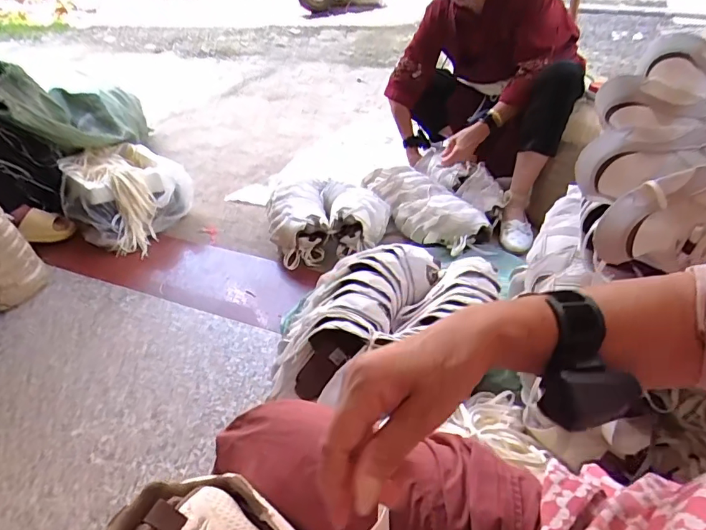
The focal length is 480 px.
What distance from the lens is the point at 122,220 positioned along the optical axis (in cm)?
144.4

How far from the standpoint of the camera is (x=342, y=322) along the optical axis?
3.035 feet

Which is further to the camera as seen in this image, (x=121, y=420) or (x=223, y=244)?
(x=223, y=244)

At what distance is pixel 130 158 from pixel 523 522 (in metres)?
1.737

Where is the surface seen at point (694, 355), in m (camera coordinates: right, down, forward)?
(0.250, 0.066, 0.340)

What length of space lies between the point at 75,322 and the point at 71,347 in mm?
91

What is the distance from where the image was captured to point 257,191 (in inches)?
70.69

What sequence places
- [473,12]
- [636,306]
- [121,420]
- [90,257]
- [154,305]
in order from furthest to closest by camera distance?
[473,12]
[90,257]
[154,305]
[121,420]
[636,306]

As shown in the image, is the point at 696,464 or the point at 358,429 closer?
the point at 358,429

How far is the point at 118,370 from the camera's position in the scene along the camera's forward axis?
110.3 centimetres

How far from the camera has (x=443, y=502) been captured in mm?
371

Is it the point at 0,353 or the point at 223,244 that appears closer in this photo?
the point at 0,353

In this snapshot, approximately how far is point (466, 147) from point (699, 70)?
3.119 feet

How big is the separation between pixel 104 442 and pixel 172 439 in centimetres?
13.5

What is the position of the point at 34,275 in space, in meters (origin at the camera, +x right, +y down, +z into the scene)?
(-0.851, 0.029, 1.331)

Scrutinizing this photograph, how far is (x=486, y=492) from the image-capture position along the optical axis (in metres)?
0.367

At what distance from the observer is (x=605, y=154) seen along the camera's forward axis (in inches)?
22.50

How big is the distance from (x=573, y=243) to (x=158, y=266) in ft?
3.752

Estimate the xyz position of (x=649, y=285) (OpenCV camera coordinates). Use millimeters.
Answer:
(224, 16, 352)

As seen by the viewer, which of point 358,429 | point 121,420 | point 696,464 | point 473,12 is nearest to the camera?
point 358,429

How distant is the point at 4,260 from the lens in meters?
1.251

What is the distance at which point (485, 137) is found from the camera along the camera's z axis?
151.1cm

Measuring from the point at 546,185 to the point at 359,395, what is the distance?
129.7 cm
